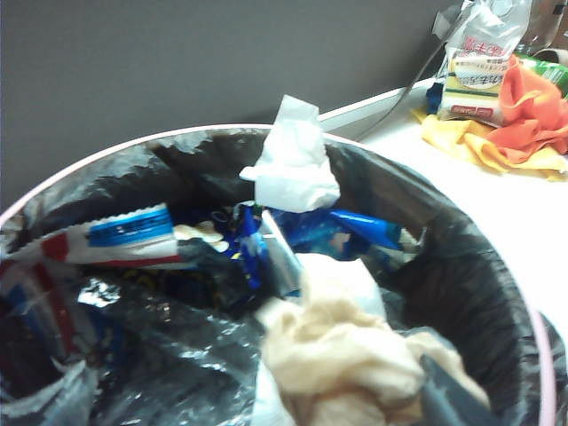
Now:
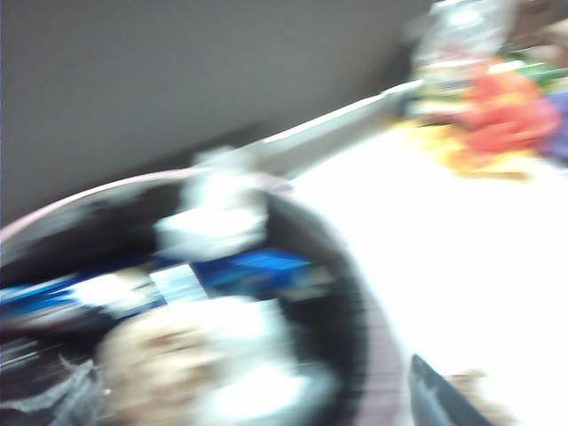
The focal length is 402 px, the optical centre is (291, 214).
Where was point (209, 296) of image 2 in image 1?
[294, 253]
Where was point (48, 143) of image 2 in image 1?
[77, 107]
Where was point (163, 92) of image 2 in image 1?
[199, 63]
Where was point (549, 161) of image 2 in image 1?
out of view
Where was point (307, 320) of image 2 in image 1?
[404, 286]
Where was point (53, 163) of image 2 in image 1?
[80, 130]
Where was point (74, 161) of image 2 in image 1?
[102, 131]
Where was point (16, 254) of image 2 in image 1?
[79, 193]
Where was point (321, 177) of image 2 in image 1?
hidden
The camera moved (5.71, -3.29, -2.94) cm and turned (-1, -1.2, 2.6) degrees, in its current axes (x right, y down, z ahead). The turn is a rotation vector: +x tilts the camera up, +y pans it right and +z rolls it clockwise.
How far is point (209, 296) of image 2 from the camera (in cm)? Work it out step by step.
In image 1: (294, 253)
Lens distortion: small
Corrected for the turn = (294, 253) rotated by (1, 1.2, -2.6) degrees = (304, 246)
Parallax in x = 304 - 209 = 95 px
Pixels from centre = 304 - 291 = 13 px
Depth = (focal length * move right - pixels from centre * move ahead) / parallax = (402 * 5.71 - 13 * (-2.94)) / 95 = (2295.42 - (-38.22)) / 95 = 2333.64 / 95 = 24.6 cm
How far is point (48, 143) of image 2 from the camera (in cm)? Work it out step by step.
In image 1: (77, 107)
Lens distortion: small
Corrected for the turn = (77, 107) rotated by (1, 1.2, -2.6) degrees = (82, 110)
Parallax in x = 82 - 48 = 34 px
Pixels from centre = 82 - 291 = -209 px
Depth = (focal length * move right - pixels from centre * move ahead) / parallax = (402 * 5.71 - (-209) * (-2.94)) / 34 = (2295.42 - 614.46) / 34 = 1680.96 / 34 = 49.4 cm
